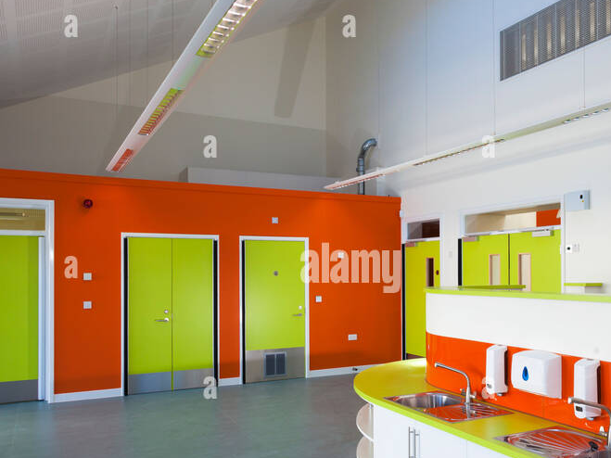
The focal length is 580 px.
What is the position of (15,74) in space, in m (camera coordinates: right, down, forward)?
(-3.77, -1.95, 8.38)

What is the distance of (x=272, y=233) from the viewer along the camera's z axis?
9321 mm

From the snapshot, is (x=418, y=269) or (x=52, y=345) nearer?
(x=52, y=345)

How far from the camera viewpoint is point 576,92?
7.05 m

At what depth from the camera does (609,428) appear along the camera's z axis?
2.65 m

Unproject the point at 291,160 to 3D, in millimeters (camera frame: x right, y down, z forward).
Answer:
(-245, -1352, 12562)

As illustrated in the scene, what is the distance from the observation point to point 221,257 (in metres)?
8.92

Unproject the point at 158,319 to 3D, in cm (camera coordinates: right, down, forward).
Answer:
(-208, 133, 844)

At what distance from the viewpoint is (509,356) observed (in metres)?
3.70

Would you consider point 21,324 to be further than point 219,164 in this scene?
No

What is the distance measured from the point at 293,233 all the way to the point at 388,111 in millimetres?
3101

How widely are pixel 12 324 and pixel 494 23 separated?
25.0ft

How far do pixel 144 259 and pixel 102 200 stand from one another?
3.10 feet

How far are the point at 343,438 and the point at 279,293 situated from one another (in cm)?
386

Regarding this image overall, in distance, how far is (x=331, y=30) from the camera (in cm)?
1304

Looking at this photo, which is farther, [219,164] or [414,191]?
[219,164]

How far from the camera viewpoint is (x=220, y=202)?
29.5 feet

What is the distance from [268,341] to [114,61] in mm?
4990

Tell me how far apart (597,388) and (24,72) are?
812 centimetres

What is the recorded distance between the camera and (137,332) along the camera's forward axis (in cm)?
830

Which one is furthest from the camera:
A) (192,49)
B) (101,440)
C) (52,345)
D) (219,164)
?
(219,164)

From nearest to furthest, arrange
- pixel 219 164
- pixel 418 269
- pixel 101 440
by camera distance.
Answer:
pixel 101 440 < pixel 418 269 < pixel 219 164

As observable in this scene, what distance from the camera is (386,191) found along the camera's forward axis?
10.9 m
